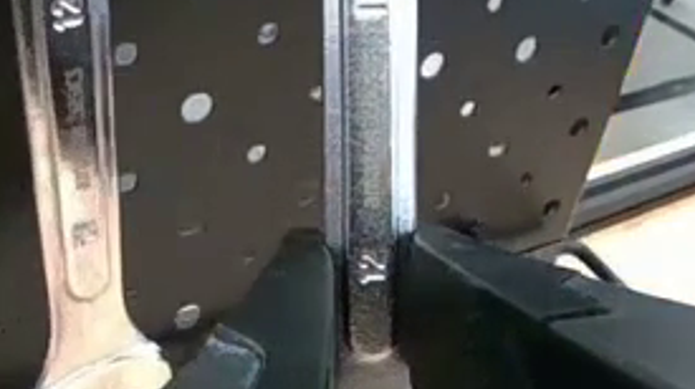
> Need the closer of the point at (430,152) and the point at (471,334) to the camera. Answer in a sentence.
Of the point at (430,152) and the point at (471,334), the one in front from the camera's view is the point at (471,334).
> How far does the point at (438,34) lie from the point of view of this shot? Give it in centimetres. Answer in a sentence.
As far as I can tell, the point at (438,34) is 17.1 centimetres from the camera.
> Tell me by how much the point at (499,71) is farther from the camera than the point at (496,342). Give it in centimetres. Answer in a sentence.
Along the depth axis, the point at (499,71) lies beyond the point at (496,342) by 11.1 centimetres.
